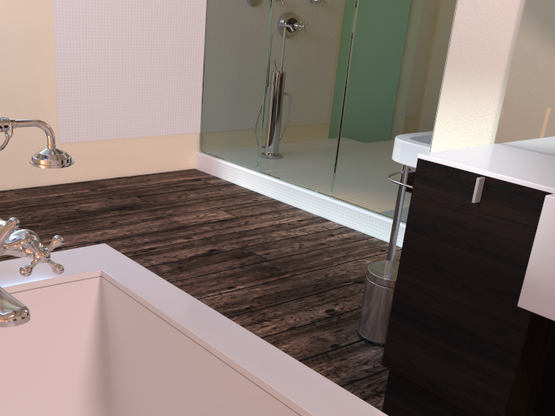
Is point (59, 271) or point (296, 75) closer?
point (59, 271)

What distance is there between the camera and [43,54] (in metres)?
4.26

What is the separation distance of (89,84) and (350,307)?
7.84ft

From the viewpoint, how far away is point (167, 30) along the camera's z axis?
4755 mm

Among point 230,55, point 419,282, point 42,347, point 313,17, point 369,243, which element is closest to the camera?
point 42,347

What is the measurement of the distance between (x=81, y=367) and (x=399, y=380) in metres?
1.02

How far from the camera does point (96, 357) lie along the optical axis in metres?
1.51

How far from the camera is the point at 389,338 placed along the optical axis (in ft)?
6.91

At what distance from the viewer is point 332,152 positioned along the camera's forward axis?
4175 mm

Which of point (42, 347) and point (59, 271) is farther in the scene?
point (42, 347)

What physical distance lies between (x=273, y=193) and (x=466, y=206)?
9.19ft

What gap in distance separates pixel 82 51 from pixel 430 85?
2127 millimetres

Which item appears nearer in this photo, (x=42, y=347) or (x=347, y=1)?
(x=42, y=347)

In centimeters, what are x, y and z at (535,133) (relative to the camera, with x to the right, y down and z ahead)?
(72, -21, 206)

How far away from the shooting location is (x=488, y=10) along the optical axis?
2146mm

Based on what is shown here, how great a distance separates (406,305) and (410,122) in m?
1.86

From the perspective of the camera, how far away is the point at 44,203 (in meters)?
4.13

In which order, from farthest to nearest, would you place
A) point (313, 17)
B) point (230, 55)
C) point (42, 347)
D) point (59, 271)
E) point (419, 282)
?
point (230, 55) → point (313, 17) → point (419, 282) → point (42, 347) → point (59, 271)

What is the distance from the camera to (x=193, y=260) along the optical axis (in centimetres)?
343

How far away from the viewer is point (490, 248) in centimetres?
179

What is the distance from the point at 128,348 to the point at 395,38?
107 inches

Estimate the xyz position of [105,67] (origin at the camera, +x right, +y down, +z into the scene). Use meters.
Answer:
(-1.08, -0.87, 4.54)

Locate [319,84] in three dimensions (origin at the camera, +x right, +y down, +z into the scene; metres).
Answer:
(0.24, -0.70, 4.18)
